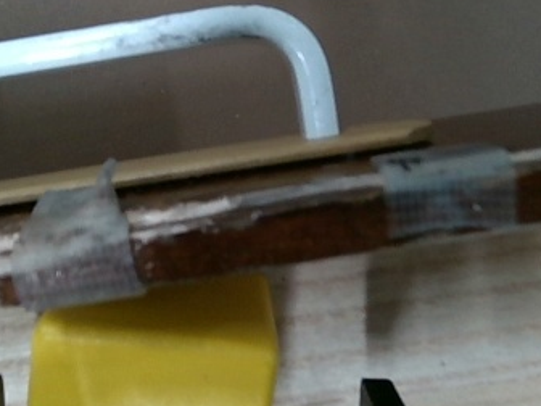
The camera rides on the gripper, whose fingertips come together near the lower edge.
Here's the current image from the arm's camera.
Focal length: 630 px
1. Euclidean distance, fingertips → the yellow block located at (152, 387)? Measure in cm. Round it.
4 cm.
